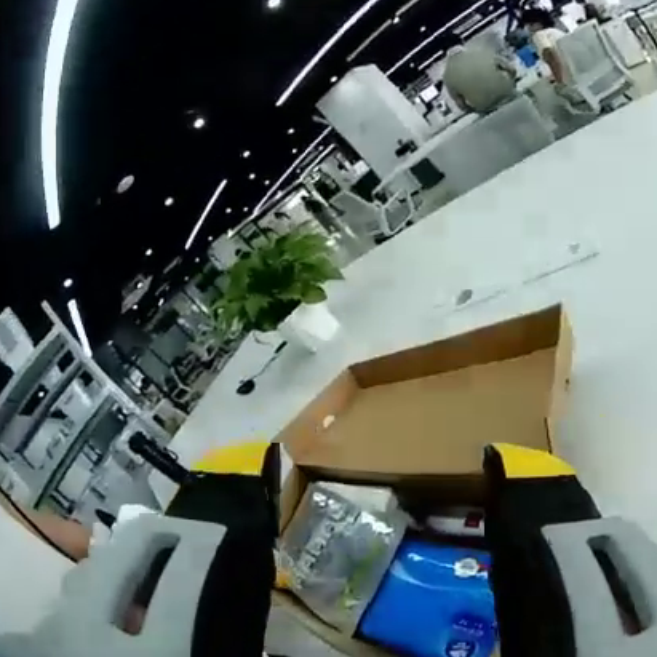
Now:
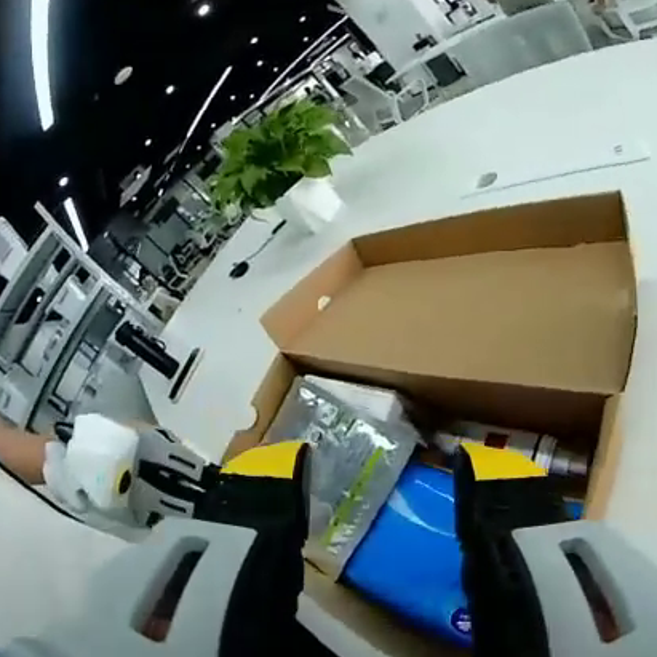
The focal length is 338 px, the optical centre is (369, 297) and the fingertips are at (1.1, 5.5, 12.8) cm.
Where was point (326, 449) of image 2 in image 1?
[338, 538]
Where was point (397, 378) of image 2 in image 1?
[391, 477]
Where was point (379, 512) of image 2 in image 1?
[383, 578]
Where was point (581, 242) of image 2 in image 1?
[534, 349]
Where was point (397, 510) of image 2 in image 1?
[398, 575]
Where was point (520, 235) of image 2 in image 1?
[484, 351]
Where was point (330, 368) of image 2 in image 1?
[336, 474]
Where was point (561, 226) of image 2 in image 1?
[516, 338]
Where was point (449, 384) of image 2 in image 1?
[434, 479]
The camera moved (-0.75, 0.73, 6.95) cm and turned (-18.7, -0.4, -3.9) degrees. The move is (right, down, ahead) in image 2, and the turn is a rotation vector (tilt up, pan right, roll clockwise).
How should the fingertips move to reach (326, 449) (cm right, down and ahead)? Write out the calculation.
Match in image 1: (338, 538)
Lens distortion: too large to triangulate
Depth ≈ 24.4 cm
Right of the camera ≈ -3.4 cm
Down from the camera ≈ 11.9 cm
From the fingertips = (right, down, depth) − fingertips = (-3.4, 11.9, 24.4) − (1.1, 5.5, 12.8) = (-4.5, 6.4, 11.6) cm
If I closed now, would that point be between the fingertips? no
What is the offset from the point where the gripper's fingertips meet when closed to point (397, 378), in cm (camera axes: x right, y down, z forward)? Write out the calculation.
Match in image 1: (391, 477)
Lens distortion: too large to triangulate
Depth ≈ 25.1 cm
Right of the camera = (x − centre x) × depth ÷ focal length = (397 − 369) × 25.1 ÷ 338 = 2.1 cm
Down from the camera = (y − centre y) × depth ÷ focal length = (378 − 297) × 25.1 ÷ 338 = 6.0 cm
From the fingertips = (right, down, depth) − fingertips = (2.1, 6.0, 25.1) − (1.1, 5.5, 12.8) = (1.0, 0.5, 12.3) cm
If I closed now, would that point be between the fingertips? no
